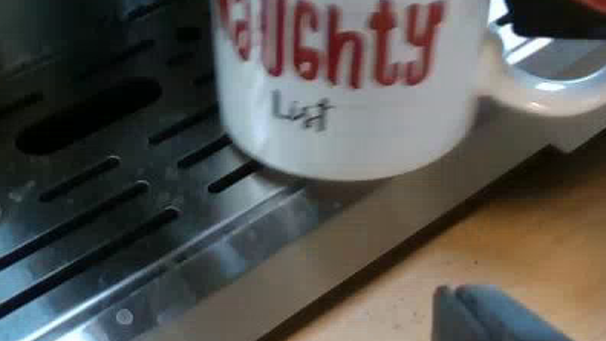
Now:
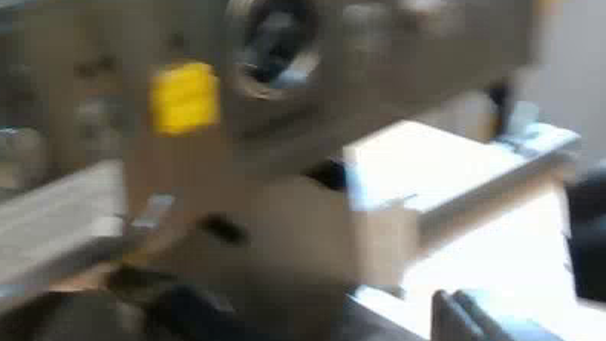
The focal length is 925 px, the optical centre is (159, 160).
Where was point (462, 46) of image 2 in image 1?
out of view
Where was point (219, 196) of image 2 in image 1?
out of view
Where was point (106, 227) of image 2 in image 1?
out of view
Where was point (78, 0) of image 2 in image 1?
out of view
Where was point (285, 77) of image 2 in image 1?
out of view
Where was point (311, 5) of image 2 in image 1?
out of view
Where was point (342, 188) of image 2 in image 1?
out of view
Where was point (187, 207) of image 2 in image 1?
out of view
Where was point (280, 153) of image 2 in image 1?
out of view
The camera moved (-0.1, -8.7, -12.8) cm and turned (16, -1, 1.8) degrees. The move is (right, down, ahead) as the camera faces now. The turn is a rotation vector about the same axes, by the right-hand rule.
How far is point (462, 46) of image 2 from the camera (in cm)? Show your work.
Same point in image 1: out of view, so can't triangulate
Depth ≈ 38.0 cm
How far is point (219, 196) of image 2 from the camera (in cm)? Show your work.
Same point in image 1: out of view, so can't triangulate
Depth ≈ 32.7 cm
